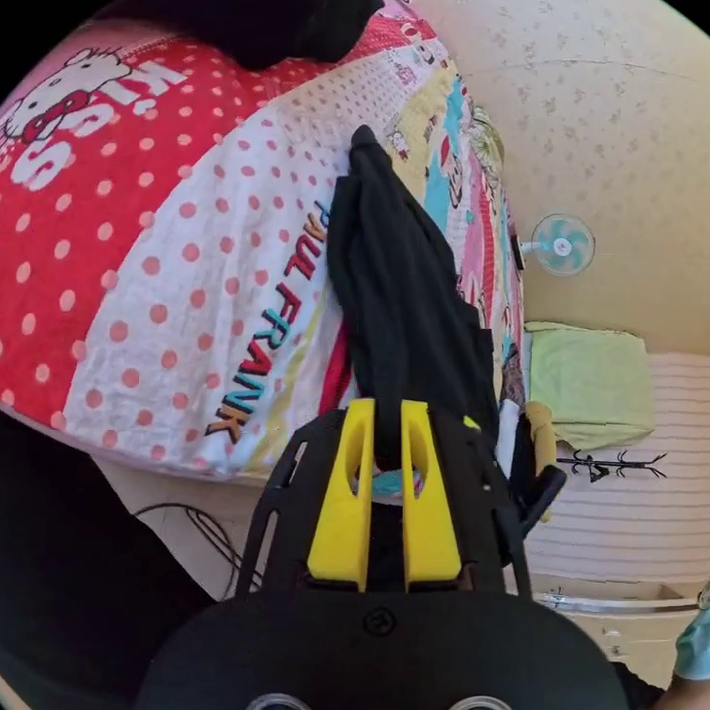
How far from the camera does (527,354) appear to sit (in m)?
2.21

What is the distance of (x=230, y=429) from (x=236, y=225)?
122 millimetres

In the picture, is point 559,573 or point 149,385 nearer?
point 149,385

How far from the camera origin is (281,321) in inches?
7.02

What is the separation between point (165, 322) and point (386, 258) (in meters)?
0.16

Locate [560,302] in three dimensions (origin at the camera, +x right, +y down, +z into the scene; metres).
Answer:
(1.757, -0.538, 1.982)

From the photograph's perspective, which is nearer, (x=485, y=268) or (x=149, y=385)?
(x=149, y=385)

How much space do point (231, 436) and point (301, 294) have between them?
4.08 inches

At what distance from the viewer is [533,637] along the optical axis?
1.06 inches

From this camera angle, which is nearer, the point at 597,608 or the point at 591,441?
the point at 597,608

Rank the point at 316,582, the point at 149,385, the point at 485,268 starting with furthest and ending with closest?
the point at 485,268 > the point at 149,385 > the point at 316,582

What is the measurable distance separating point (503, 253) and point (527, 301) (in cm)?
132.4

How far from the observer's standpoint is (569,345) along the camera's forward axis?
6.684 ft

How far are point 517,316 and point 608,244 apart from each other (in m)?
1.06

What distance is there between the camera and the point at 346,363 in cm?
22.1

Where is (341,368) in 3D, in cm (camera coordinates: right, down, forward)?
(-1.0, 1.0, 21.7)

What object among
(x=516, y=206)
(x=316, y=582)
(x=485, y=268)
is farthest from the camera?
(x=516, y=206)

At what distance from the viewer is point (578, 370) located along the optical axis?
190.9 cm

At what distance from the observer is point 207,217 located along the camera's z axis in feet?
0.44

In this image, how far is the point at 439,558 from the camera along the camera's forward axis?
0.176 feet

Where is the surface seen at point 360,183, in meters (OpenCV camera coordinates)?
(0.000, -0.151, 0.221)

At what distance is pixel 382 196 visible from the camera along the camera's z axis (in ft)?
0.71

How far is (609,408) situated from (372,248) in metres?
2.59
